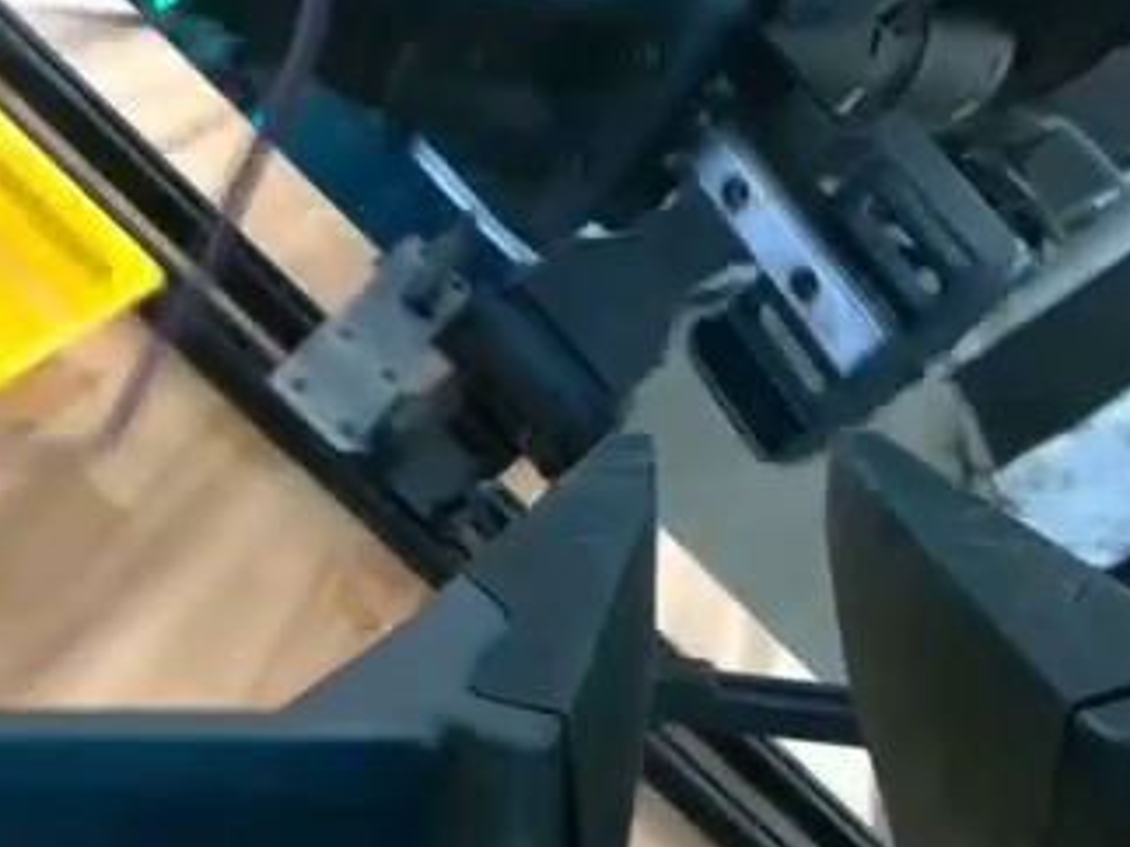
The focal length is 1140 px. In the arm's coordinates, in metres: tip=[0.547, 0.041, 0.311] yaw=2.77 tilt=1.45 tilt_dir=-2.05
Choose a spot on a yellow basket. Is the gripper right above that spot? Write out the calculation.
Yellow basket: at (26, 267)
Going straight down, the gripper lands: below the image
Error right in the image ≈ -0.094 m
Error up in the image ≈ 0.320 m
Image right, in the arm's axes = (cos(yaw), sin(yaw)) = (cos(2.77), sin(2.77)) = (-0.932, 0.363)
Image up, in the arm's axes = (-sin(yaw), cos(yaw)) = (-0.363, -0.932)
Move = error right × image right + error up × image up = -0.094 × (-0.932, 0.363) + 0.320 × (-0.363, -0.932) = (-0.029, -0.332) m
Target = tip + move = (0.547, 0.041) + (-0.029, -0.332) = (0.518, -0.291) m
Distance to move = √((-0.029)² + (-0.332)²) = 0.333 m
Lined up (within 0.02 m)? 0.333 ≥ 0.02, so no
